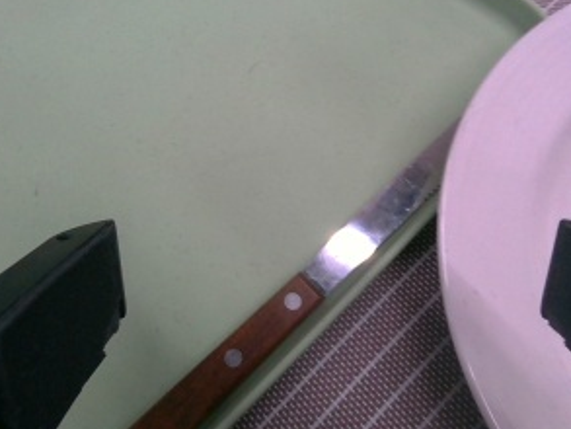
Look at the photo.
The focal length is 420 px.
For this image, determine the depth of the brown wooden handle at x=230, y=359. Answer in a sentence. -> The estimated depth of the brown wooden handle at x=230, y=359 from the camera is 14.4 centimetres.
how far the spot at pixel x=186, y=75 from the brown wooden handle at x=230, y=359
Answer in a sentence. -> The spot at pixel x=186, y=75 and the brown wooden handle at x=230, y=359 sit about 12.3 centimetres from each other.
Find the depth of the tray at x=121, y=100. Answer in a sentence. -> The tray at x=121, y=100 appears at a camera distance of 18.8 centimetres.
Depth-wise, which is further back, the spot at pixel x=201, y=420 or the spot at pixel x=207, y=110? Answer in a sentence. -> Checking the spot at pixel x=201, y=420 against the spot at pixel x=207, y=110, the farther from the camera turns out to be the spot at pixel x=207, y=110.
